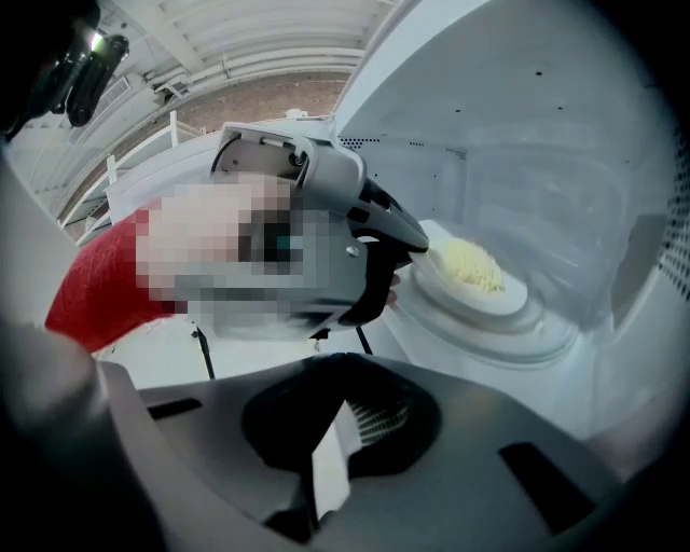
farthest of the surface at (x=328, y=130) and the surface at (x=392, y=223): surface at (x=328, y=130)
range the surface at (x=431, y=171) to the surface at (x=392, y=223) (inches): 8.7
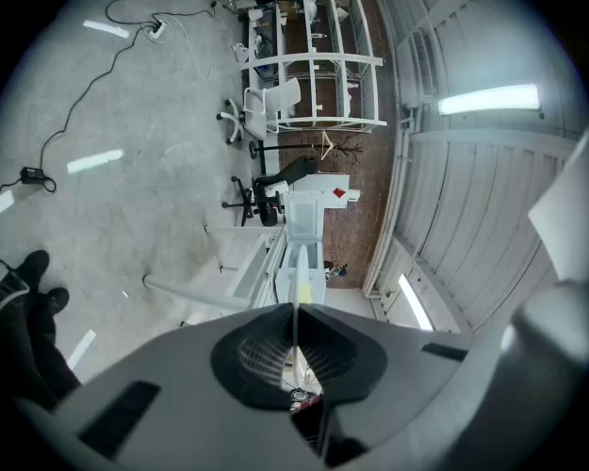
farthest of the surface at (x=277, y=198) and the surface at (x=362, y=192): surface at (x=362, y=192)
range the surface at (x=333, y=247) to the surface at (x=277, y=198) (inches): 78.3
